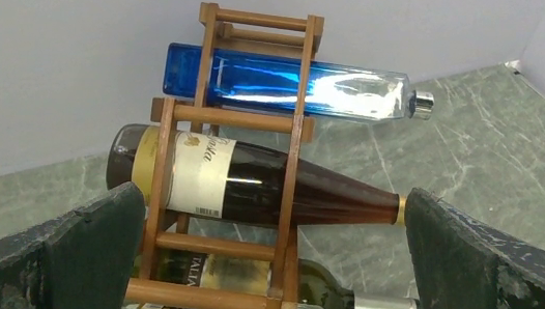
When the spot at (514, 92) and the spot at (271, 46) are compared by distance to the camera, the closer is the spot at (271, 46).
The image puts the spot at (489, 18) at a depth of 0.748 metres.
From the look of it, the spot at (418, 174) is 0.634 metres from the camera.
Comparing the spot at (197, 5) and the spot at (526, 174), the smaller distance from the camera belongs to the spot at (197, 5).
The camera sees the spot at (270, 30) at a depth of 0.578 metres.
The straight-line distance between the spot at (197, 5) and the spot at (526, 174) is 0.525 metres.
